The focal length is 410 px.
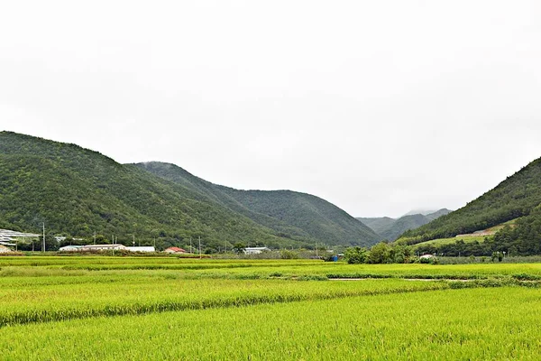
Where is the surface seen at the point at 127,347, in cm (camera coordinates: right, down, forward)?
(-316, 367, 910)

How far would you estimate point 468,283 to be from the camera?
938 inches

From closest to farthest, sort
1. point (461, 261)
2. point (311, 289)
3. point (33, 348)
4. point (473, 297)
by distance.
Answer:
point (33, 348)
point (473, 297)
point (311, 289)
point (461, 261)

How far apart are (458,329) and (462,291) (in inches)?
416

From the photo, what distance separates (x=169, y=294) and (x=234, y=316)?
567 centimetres

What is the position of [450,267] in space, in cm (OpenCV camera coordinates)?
(1711, 828, 3922)

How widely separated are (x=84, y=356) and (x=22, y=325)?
5098mm

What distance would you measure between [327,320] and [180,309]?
657cm

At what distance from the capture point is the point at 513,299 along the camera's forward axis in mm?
15781

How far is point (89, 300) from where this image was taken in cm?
1593

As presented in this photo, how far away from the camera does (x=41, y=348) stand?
9148 millimetres

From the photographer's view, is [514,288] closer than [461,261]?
Yes

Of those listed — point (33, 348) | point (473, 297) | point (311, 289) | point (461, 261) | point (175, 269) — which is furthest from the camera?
point (461, 261)

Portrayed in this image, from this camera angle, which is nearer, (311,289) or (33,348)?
(33,348)

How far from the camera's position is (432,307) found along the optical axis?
13766 mm

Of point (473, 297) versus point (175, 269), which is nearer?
point (473, 297)

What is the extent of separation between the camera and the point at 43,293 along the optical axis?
18906 millimetres

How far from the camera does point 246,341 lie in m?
9.17

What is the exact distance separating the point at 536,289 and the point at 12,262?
44.9 meters

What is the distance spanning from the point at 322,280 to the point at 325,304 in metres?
15.4

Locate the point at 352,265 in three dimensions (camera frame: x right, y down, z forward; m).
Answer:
(9.72, 10.15, 49.09)

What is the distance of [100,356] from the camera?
8.47 metres

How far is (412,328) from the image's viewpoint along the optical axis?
10.1 meters
